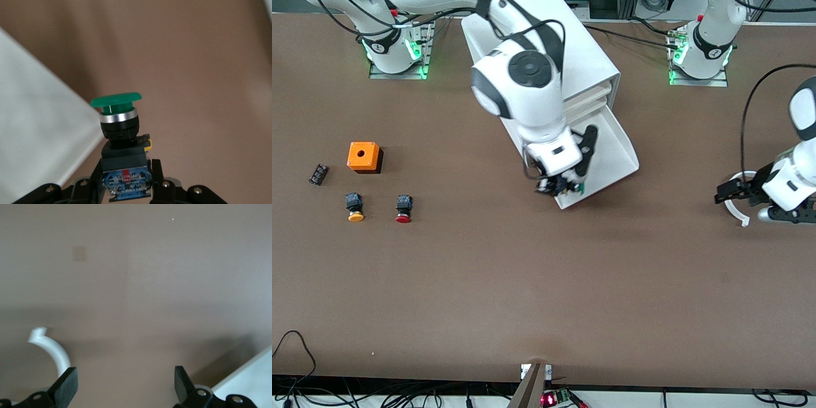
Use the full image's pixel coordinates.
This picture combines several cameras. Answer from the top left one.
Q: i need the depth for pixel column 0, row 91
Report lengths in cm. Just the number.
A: 30.4
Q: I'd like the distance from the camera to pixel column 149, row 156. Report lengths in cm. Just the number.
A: 39.8
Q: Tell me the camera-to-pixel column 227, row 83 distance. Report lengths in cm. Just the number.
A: 41.9
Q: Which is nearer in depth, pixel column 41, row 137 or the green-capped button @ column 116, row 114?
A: green-capped button @ column 116, row 114
